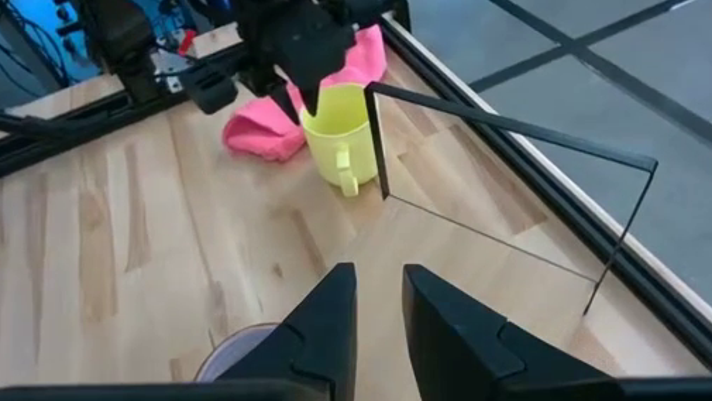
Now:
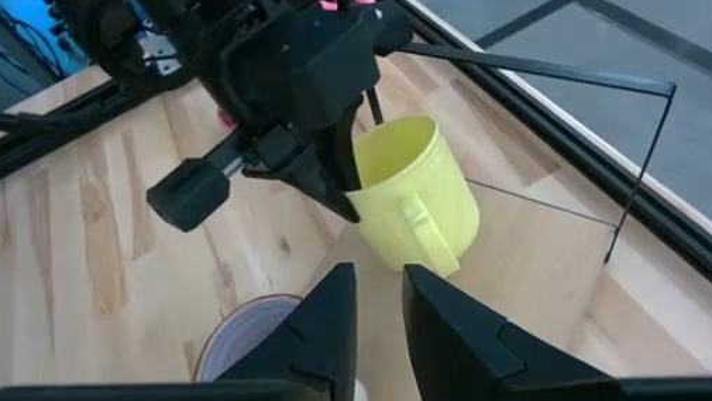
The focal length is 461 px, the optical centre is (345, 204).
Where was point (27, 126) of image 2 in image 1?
[31, 129]
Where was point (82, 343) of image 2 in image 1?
[67, 352]
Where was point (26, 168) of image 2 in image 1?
[25, 171]
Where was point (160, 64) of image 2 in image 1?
[169, 81]
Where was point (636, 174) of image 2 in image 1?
[619, 233]
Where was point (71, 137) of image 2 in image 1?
[74, 144]
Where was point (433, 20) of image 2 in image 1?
[435, 64]
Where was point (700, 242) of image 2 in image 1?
[673, 303]
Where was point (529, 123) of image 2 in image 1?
[521, 174]
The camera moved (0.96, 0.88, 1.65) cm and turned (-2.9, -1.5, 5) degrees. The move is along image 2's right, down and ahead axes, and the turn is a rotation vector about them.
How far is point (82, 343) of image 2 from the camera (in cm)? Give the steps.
In image 1: (67, 352)
Lens distortion: small
Corrected for the turn = (67, 352) rotated by (2.9, 1.5, -5) degrees = (100, 347)
Shift in x = 100 − 82 = 18 px
Pixels from centre = 100 − 345 = -245 px
Depth = (focal length × move right − pixels from centre × move ahead) / shift = (461 × 0.96 − (-245) × 1.65) / 18 = (442.56 − (-404.25)) / 18 = 846.81 / 18 = 47.0 cm
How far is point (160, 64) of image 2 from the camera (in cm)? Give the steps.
In image 1: (169, 81)
Lens distortion: small
Corrected for the turn = (169, 81) rotated by (2.9, 1.5, -5) degrees = (169, 72)
Shift in x = 169 − 160 = 9 px, too small to triangulate
Depth by eye ≈ 68.8 cm
